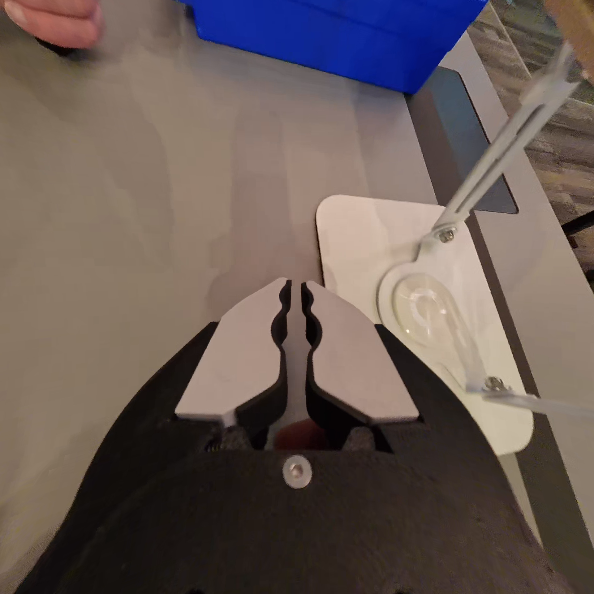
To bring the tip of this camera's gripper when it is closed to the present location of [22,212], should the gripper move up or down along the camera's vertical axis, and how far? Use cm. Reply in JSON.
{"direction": "up", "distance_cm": 4.8}

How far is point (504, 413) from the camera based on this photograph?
20.1 cm

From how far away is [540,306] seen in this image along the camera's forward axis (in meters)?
0.257

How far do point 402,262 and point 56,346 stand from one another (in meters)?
0.256

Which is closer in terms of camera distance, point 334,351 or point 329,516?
point 329,516

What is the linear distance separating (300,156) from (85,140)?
174 millimetres

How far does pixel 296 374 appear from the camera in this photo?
0.175m

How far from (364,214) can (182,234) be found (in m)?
0.159

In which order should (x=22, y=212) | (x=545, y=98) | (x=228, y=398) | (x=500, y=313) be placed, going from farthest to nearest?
(x=500, y=313), (x=22, y=212), (x=545, y=98), (x=228, y=398)

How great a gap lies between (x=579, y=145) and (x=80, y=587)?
3.427 meters

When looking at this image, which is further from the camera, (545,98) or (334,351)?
(545,98)

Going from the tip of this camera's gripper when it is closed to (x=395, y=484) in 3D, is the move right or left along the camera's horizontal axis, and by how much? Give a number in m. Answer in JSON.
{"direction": "right", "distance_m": 0.019}

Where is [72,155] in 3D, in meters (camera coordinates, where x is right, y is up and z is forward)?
(-0.166, 0.105, 0.185)

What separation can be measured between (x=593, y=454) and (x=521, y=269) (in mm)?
173

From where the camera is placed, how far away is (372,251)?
8.73 inches

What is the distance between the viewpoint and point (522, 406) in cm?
15.0

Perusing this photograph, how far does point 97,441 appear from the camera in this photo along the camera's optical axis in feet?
0.448

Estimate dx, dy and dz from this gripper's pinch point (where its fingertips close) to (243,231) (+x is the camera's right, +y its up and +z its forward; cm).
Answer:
(-4.4, 4.5, 5.6)

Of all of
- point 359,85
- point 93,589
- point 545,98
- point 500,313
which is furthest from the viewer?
point 359,85

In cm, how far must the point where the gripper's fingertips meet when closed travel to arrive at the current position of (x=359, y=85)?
30.5

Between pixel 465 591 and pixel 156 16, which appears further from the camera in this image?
pixel 156 16

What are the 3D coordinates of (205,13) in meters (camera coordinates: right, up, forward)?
(-0.088, 0.271, 0.239)

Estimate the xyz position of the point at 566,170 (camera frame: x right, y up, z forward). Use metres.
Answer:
(2.059, 0.968, 1.905)

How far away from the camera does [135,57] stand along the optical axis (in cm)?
23.0

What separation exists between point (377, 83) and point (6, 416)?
17.59 inches

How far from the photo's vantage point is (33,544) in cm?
11.8

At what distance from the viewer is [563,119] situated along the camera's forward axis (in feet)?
7.157
